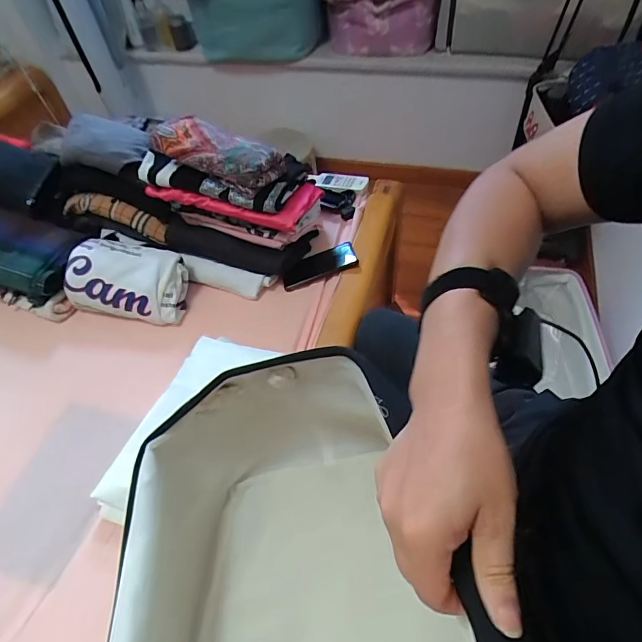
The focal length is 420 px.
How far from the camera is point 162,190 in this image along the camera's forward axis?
85.4 cm

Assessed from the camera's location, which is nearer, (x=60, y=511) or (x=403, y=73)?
(x=60, y=511)

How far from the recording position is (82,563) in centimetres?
60.0

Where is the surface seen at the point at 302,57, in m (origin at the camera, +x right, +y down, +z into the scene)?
(-0.063, -0.912, 1.456)

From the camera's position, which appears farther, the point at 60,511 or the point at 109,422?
the point at 109,422

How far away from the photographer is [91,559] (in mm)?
602

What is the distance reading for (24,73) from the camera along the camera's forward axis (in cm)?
167.0

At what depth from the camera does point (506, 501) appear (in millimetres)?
248

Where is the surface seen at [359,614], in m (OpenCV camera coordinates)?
(0.043, 0.333, 0.479)

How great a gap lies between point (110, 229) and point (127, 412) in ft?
1.494

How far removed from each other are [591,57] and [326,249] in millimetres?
845

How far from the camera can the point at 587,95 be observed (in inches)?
42.06

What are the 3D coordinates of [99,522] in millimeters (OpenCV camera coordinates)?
(-332, 301, 630)

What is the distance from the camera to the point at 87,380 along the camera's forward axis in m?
0.789

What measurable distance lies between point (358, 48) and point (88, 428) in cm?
144.6

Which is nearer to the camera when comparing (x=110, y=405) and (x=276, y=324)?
(x=110, y=405)

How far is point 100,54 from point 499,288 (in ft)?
5.904

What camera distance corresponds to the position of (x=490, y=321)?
0.301 m

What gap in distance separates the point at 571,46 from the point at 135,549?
1.641m

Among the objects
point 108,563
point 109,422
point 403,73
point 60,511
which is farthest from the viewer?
point 403,73

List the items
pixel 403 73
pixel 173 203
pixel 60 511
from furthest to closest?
pixel 403 73
pixel 173 203
pixel 60 511

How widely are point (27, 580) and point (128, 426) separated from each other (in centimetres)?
24.2

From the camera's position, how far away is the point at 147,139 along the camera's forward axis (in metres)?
0.846
